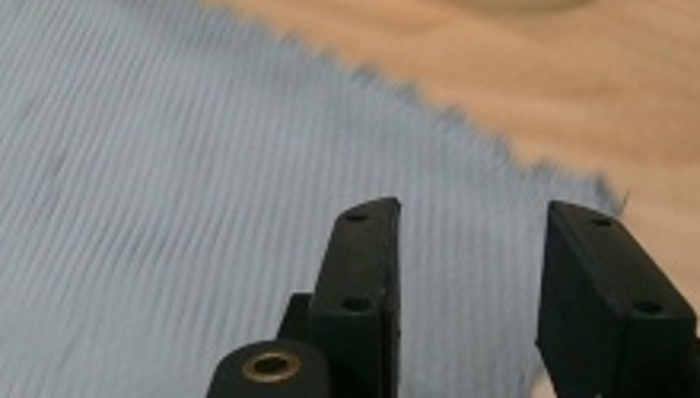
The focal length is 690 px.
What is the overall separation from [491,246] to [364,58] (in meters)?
0.068

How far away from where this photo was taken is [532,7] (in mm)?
192

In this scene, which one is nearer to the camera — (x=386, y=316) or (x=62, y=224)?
(x=386, y=316)

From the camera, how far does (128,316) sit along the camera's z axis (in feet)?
0.486

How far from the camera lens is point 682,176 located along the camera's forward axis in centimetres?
15.3

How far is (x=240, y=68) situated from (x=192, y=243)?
0.056 m

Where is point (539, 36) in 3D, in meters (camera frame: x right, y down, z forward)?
(0.052, -0.044, 0.186)

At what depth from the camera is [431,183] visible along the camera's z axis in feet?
0.524

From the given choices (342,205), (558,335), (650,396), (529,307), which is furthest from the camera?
(342,205)

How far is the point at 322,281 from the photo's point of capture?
82 millimetres

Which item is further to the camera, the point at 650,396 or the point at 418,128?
the point at 418,128

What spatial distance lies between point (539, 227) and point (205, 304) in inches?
2.89

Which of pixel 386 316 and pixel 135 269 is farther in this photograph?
pixel 135 269

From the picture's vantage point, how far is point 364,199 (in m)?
0.159

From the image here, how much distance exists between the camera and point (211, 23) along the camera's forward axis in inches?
8.00

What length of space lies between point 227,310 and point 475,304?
51 mm

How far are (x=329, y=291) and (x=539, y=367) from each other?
0.219 ft

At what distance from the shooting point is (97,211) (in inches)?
6.57

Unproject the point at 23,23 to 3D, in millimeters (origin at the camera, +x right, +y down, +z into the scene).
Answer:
(-94, -51, 213)

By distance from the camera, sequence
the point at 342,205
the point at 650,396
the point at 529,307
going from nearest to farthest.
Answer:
the point at 650,396, the point at 529,307, the point at 342,205

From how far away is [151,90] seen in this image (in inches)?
7.44

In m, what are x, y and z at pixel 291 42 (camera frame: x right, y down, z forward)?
(-0.016, -0.043, 0.195)

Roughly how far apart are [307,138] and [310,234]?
2.9 cm
